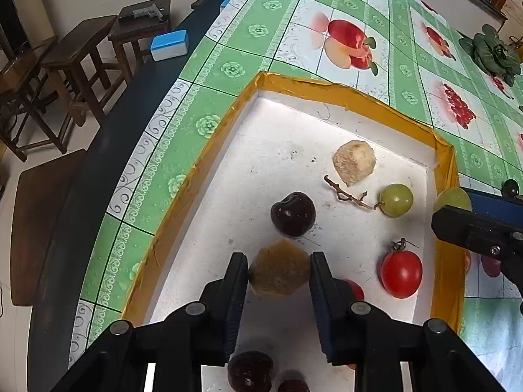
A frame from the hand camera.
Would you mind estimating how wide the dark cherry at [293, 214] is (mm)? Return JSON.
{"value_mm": 30}
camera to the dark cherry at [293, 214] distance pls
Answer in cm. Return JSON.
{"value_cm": 16.1}
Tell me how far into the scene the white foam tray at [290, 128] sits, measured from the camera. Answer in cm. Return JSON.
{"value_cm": 21.5}
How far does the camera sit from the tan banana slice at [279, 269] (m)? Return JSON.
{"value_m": 0.110}
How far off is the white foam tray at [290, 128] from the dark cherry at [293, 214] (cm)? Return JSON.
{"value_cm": 8.7}
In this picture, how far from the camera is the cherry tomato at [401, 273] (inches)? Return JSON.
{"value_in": 6.0}
